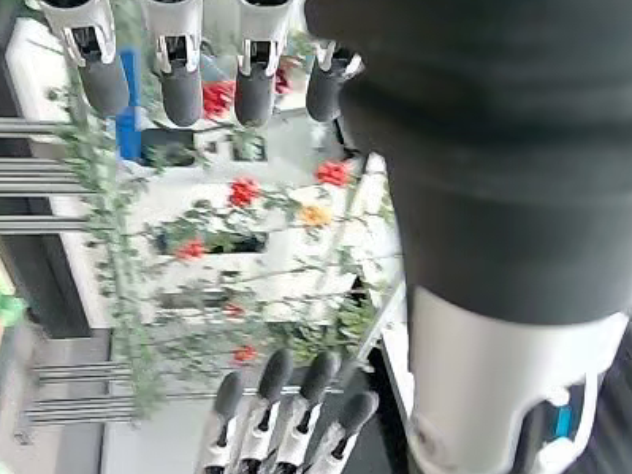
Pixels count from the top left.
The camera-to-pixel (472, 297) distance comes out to 7cm.
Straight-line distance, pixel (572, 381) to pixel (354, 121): 5cm.
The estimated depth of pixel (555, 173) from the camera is 6cm.
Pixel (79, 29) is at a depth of 13cm.
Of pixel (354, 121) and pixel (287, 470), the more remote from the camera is pixel (287, 470).
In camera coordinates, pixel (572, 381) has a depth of 8cm.
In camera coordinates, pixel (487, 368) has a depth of 8cm.
